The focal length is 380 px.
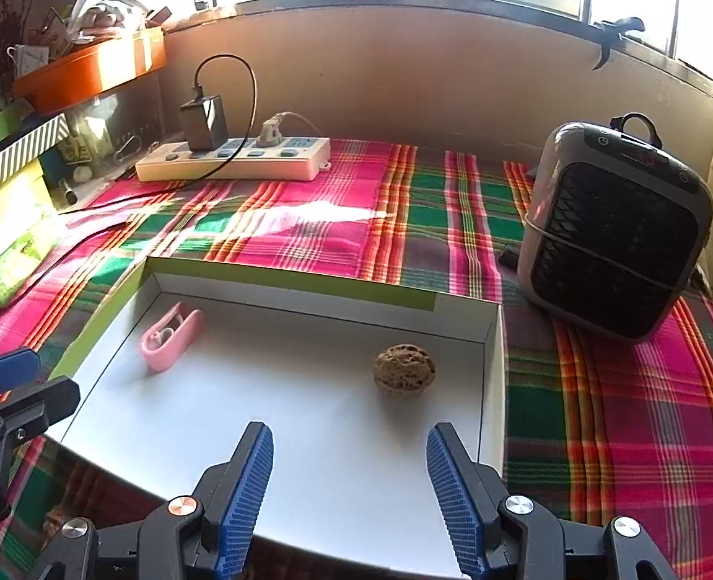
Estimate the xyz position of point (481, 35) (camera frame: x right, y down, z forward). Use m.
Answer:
(0.166, -0.347, 0.409)

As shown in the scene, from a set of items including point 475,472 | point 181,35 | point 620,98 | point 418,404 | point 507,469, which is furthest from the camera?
point 181,35

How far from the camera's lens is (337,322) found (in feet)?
0.782

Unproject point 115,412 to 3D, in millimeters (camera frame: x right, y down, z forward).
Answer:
(-145, 70, 187)

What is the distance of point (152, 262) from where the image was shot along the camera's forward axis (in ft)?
0.806

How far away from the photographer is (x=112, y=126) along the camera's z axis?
47.3 cm

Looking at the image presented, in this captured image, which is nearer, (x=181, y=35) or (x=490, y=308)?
(x=490, y=308)

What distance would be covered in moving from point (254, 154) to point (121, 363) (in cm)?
27.6

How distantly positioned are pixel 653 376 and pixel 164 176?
546mm

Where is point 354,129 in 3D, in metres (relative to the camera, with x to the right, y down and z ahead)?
(-0.002, -0.244, 0.542)

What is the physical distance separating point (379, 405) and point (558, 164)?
17.1 centimetres

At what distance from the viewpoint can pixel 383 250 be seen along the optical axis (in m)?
0.300

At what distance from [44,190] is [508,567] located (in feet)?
2.007

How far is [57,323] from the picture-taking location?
248 millimetres

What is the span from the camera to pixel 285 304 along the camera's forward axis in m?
0.242

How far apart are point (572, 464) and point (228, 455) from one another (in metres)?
0.182

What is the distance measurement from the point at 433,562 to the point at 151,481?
145mm

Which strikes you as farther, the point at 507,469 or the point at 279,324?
the point at 279,324

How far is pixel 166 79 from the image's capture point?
53.8 cm

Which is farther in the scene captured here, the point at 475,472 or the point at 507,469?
the point at 507,469

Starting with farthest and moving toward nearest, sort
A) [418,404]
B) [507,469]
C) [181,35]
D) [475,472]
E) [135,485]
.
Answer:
1. [181,35]
2. [418,404]
3. [507,469]
4. [135,485]
5. [475,472]

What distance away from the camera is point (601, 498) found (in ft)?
0.483

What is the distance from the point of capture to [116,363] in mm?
214
